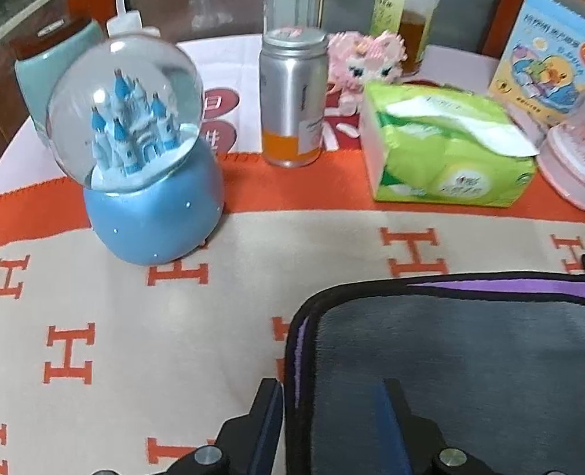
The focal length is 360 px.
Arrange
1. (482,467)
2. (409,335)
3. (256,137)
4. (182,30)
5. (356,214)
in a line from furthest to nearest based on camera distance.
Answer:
(182,30), (256,137), (356,214), (409,335), (482,467)

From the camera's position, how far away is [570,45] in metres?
0.295

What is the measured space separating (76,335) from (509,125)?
1.239 feet

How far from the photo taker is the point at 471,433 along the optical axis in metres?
0.169

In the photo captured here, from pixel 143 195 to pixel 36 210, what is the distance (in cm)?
18.7

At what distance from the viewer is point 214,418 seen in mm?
188

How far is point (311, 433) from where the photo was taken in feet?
0.559

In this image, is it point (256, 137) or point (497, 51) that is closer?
point (256, 137)

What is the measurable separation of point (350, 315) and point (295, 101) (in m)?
0.162

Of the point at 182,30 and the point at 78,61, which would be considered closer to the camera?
the point at 78,61

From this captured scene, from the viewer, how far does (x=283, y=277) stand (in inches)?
9.56

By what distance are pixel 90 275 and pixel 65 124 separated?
0.423ft

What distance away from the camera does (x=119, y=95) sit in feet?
0.561

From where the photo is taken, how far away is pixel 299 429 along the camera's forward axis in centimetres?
17.4

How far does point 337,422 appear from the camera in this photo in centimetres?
17.4

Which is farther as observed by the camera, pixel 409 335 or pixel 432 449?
pixel 409 335

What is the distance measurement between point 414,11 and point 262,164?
0.262m

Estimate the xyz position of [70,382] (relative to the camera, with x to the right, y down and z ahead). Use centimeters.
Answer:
(-15.6, 9.1, 19.7)

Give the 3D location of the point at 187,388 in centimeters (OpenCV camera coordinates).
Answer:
(-6.6, 9.0, 19.8)

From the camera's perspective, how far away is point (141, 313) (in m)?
0.227

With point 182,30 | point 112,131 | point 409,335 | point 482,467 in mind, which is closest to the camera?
point 482,467

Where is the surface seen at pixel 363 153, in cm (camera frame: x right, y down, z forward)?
(6.2, -7.6, 30.9)

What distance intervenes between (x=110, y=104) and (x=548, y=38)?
0.470 m
